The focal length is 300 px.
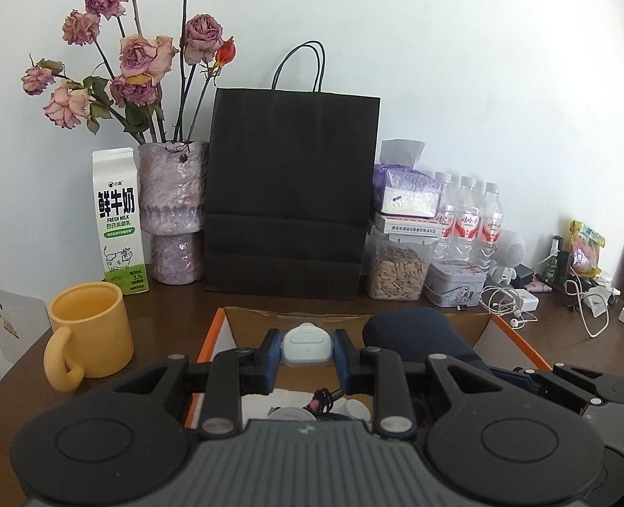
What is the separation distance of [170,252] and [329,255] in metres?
0.265

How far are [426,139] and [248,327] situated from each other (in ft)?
1.566

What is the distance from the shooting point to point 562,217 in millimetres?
607

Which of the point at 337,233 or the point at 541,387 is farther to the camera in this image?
the point at 337,233

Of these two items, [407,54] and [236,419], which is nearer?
[236,419]

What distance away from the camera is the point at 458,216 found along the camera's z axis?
1.795 feet

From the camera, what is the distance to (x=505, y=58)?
47.7cm

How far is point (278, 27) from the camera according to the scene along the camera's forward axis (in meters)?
0.453

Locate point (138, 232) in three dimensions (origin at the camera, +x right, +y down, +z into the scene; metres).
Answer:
(-0.271, -0.034, 0.420)

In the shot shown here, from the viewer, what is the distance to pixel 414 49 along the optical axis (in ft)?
1.562

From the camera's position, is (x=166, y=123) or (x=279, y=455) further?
(x=166, y=123)

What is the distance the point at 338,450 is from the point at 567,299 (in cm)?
77.5

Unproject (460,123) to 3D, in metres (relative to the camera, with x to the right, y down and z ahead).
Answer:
(0.304, -0.268, 0.528)

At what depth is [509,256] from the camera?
56.2 cm

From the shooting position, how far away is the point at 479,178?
0.566 metres

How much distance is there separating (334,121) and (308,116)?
40 mm

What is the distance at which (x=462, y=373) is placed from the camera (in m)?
0.082
